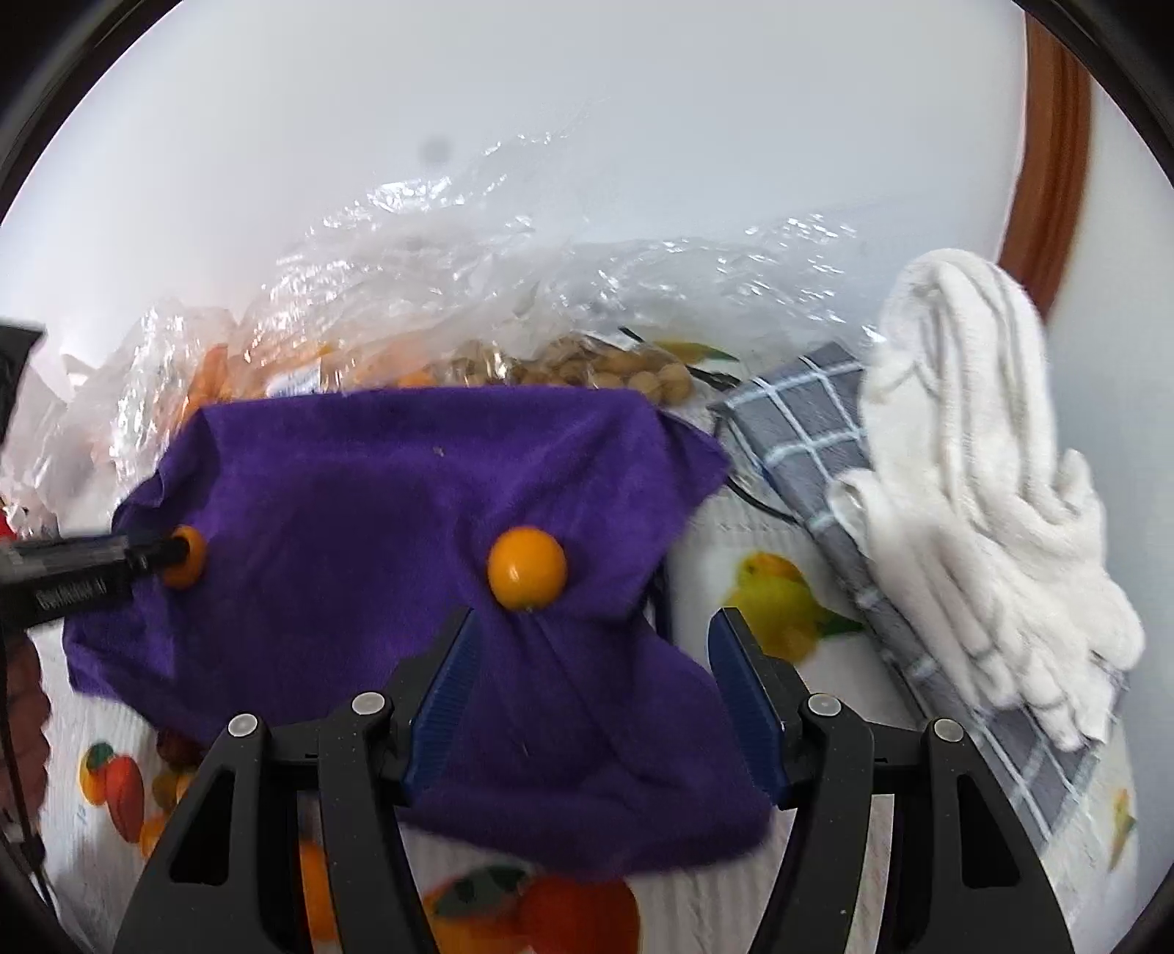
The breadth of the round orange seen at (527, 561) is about 33 millimeters.
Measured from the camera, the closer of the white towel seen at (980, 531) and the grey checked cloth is the white towel.
